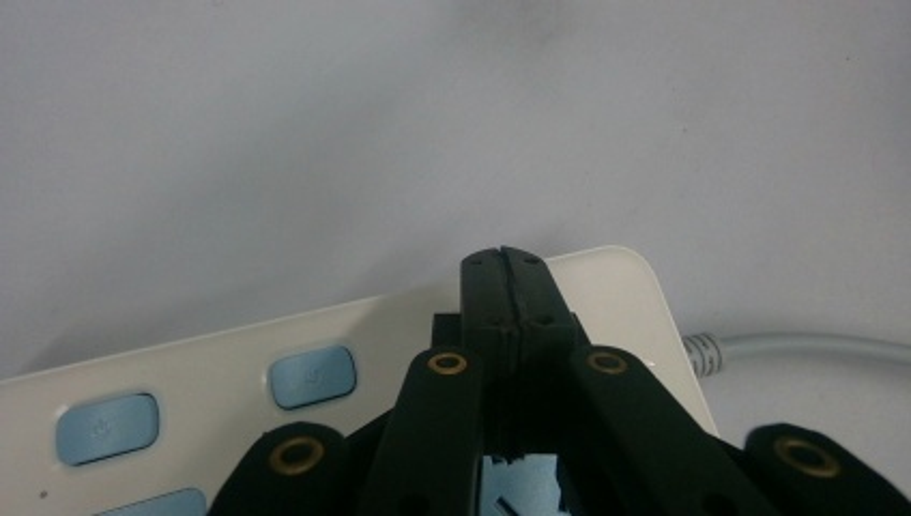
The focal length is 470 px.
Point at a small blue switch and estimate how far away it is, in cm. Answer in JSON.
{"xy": [312, 377], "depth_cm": 10.5}
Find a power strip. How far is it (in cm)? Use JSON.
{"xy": [200, 375], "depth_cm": 10.3}
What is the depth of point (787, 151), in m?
0.184
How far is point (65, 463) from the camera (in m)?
0.094
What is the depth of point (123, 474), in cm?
9.5
